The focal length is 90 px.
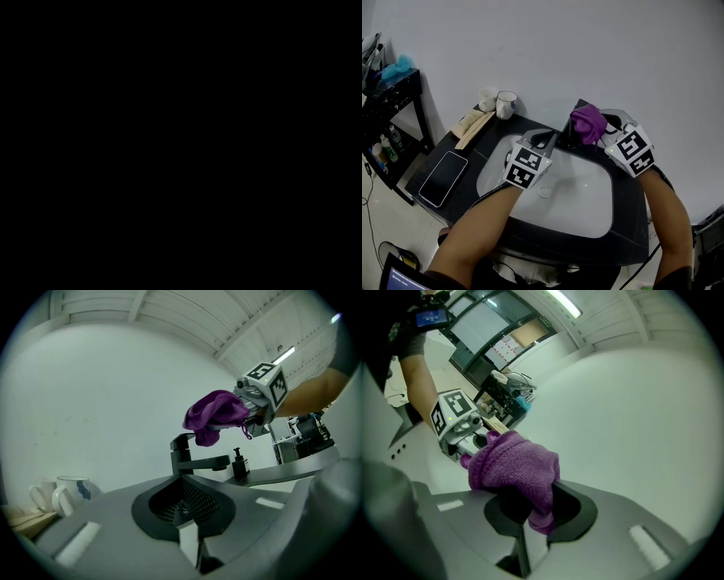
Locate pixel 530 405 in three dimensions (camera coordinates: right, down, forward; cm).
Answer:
(-15.4, -35.7, 103.4)

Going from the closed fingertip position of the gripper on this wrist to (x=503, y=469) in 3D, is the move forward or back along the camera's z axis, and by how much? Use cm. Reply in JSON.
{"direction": "back", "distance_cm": 3.5}

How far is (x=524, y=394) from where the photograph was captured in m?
1.139

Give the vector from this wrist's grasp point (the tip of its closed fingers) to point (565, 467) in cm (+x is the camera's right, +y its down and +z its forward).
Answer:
(7.8, 5.2, 14.6)

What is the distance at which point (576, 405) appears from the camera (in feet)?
1.414

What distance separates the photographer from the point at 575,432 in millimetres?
319

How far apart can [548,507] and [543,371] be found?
2.287 m

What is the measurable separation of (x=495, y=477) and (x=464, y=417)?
157 millimetres

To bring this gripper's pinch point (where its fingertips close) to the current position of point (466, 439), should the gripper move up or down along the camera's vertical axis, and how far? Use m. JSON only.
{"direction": "up", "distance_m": 0.043}

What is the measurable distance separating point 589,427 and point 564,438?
0.344 ft

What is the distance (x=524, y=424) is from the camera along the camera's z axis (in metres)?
0.732

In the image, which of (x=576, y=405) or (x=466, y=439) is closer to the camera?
(x=466, y=439)

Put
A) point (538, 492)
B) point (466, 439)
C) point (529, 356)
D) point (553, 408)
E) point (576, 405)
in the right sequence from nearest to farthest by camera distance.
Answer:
1. point (538, 492)
2. point (466, 439)
3. point (576, 405)
4. point (553, 408)
5. point (529, 356)

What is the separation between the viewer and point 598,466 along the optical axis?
0.640ft

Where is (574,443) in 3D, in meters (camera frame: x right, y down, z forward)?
(0.110, 0.033, 0.291)

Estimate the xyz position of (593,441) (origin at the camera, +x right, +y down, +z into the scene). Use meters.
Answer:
(0.161, 0.024, 0.246)

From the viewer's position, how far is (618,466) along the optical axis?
0.161 metres

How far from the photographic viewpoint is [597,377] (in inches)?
19.62

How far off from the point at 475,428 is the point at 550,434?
1.020ft

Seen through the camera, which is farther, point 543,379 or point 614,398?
point 543,379

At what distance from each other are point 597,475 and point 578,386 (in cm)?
61.6

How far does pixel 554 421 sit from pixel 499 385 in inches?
25.51

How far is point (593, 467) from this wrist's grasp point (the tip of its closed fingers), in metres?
0.174

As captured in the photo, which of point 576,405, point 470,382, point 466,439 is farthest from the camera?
point 470,382

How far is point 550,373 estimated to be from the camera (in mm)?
1751

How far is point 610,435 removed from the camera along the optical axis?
0.219 m

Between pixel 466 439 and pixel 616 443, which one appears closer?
pixel 466 439
